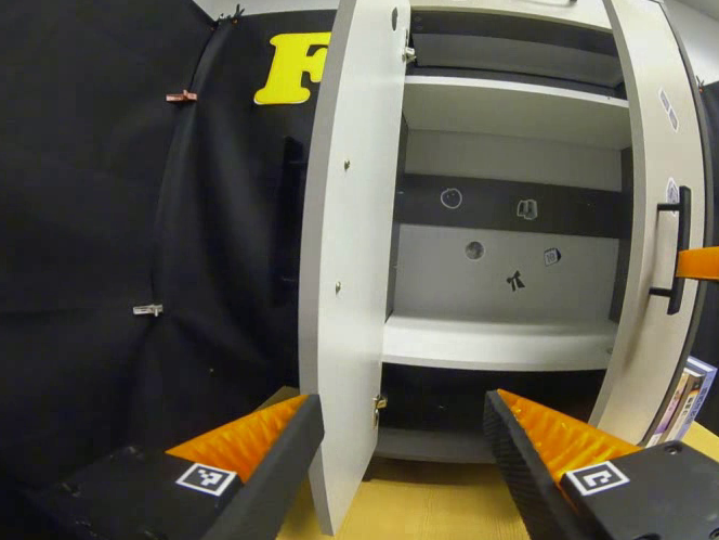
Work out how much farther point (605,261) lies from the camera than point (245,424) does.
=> 52.1 cm
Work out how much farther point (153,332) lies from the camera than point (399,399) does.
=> 20.3 cm
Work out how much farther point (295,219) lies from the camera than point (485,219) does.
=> 21.5 cm
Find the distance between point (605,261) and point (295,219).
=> 78.6 cm
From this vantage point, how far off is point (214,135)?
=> 86.1 cm
